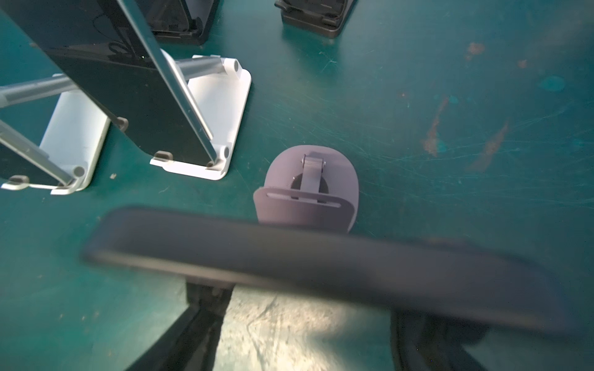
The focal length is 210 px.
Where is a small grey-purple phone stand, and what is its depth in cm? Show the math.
Pixel: (340, 180)
Opposite edges: (264, 181), (359, 192)
Apparent span = √((359 - 264)² + (192 - 181)²) = 96 px
Physical span ≈ 8.4 cm
Distance = focal length · physical span / apparent span = 210 · 8.4 / 96 = 18.4 cm
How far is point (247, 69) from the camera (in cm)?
22.5
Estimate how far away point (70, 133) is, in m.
0.215
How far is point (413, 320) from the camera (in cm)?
7.4
